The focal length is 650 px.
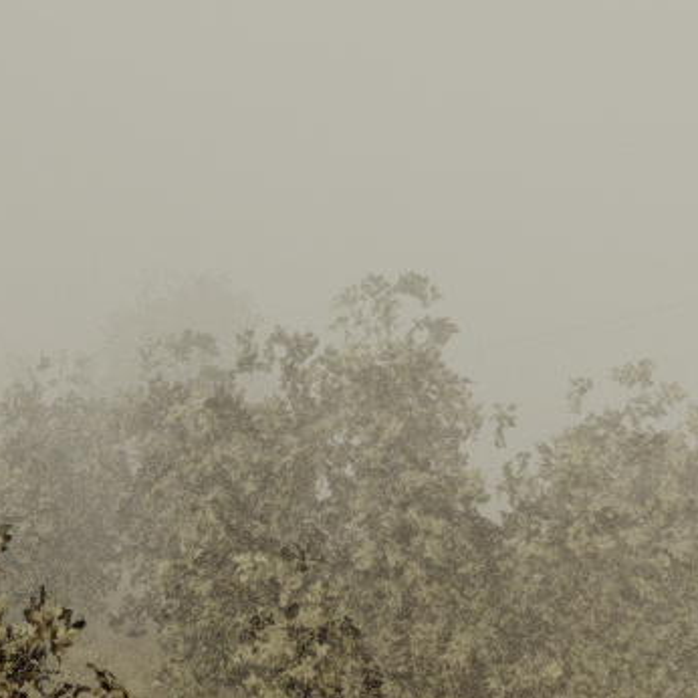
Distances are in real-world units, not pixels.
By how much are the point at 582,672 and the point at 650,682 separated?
85cm

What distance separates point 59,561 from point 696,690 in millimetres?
13336

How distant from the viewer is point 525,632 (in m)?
10.6

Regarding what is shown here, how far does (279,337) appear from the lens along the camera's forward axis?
39.4 feet

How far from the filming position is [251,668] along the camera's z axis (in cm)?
1016

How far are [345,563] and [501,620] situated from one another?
2.40m

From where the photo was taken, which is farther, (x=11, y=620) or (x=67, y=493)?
(x=67, y=493)

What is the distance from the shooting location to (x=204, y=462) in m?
9.74

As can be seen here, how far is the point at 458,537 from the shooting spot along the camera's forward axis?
10.2 m

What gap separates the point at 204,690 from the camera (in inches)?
404

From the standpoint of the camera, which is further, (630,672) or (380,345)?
(380,345)

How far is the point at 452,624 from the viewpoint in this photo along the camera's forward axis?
397 inches

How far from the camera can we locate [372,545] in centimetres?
1076

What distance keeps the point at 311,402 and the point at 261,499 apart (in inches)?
82.6

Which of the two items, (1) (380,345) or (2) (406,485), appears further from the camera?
(1) (380,345)

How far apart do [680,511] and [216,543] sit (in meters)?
6.68

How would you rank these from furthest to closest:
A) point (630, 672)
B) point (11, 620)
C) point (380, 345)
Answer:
point (11, 620) > point (380, 345) > point (630, 672)

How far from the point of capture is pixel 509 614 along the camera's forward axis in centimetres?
1005

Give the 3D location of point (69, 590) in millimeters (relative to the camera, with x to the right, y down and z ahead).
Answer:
(-6964, 5964, 15658)

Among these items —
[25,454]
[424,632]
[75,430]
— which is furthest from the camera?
[75,430]

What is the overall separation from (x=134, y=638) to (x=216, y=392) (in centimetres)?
753

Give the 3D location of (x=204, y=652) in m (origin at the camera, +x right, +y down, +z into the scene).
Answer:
(-2.27, 4.62, 9.97)

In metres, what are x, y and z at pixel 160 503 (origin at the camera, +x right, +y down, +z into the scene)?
(-3.92, 3.17, 13.04)
